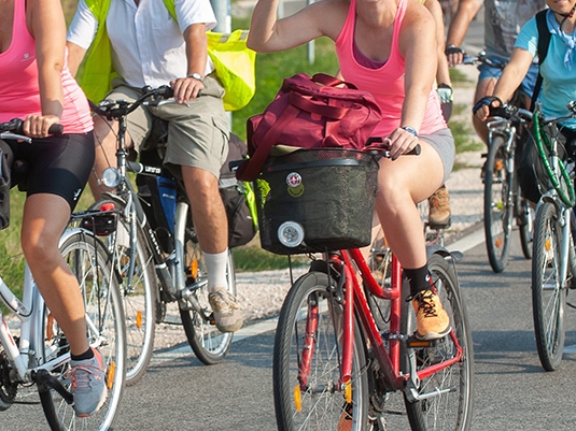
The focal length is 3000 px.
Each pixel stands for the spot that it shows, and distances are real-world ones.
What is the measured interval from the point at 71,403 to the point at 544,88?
16.9 feet

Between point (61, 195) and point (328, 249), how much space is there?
1.70m

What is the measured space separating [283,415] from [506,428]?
9.10 ft

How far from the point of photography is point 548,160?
14.4 metres

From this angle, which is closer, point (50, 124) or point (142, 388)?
point (50, 124)

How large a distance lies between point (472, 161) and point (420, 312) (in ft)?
65.1

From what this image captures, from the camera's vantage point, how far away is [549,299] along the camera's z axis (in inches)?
556

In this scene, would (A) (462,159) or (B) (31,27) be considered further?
(A) (462,159)

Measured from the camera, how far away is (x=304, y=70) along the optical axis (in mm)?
39336

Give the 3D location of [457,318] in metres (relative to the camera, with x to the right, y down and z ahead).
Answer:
(0.62, 0.38, 11.10)

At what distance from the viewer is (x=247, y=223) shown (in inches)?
583

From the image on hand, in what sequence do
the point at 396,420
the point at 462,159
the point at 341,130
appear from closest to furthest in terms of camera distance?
the point at 341,130 < the point at 396,420 < the point at 462,159

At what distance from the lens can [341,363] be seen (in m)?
9.81

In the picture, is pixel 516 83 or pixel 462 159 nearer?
pixel 516 83

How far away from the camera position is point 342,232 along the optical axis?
9445 millimetres

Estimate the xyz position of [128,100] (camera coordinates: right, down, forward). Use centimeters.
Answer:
(-76, -55, 1430)

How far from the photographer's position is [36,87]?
37.5ft

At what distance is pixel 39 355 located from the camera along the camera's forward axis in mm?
11061

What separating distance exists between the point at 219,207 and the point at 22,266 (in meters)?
3.92

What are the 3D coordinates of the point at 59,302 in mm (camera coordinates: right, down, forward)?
(-838, 320, 11036)

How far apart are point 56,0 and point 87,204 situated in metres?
11.6

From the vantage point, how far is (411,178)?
33.9ft

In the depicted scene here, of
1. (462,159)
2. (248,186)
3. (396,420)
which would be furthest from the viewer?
(462,159)
